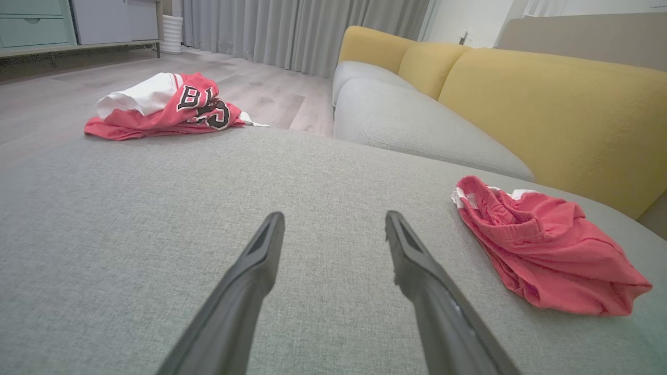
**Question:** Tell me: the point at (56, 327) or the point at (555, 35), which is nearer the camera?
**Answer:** point at (56, 327)

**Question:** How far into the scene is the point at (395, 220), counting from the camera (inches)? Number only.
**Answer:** 3.9

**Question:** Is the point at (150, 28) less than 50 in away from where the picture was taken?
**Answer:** No

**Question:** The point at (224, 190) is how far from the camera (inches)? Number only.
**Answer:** 10.5

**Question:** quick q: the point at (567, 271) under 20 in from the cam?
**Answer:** Yes

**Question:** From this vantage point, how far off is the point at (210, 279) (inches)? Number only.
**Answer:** 7.3

